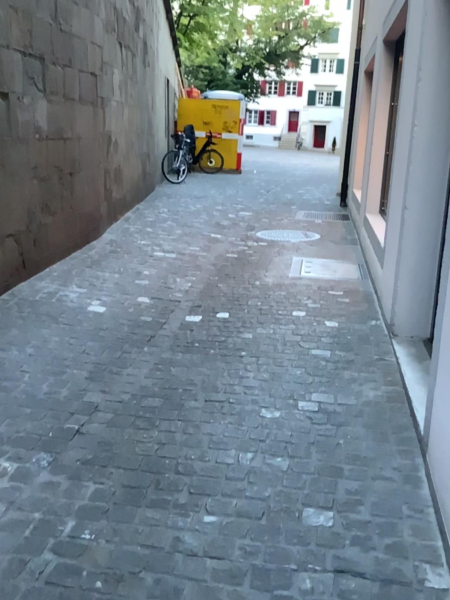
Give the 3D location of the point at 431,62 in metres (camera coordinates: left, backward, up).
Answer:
(-0.98, -3.32, 1.13)

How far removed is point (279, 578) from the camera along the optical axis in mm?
2045

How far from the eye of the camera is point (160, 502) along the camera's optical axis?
2399 millimetres

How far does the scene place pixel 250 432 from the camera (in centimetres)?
291

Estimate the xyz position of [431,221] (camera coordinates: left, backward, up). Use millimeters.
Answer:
(-1076, -3690, 411)

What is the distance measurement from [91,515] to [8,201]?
9.55 feet

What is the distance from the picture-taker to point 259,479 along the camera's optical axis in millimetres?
2558

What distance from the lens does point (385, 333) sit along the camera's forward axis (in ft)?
13.8

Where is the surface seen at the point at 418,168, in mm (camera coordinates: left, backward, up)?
(-1024, -3727, 697)

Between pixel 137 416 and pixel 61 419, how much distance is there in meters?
0.32

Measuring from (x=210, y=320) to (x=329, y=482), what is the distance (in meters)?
1.95

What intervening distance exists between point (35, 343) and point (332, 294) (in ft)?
7.16

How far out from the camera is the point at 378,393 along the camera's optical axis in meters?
3.32

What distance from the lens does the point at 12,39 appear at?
4.57 metres

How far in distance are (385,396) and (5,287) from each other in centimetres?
267

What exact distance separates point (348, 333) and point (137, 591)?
2.47 m

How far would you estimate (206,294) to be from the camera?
16.2 feet

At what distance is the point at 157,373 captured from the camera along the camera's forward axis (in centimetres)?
350
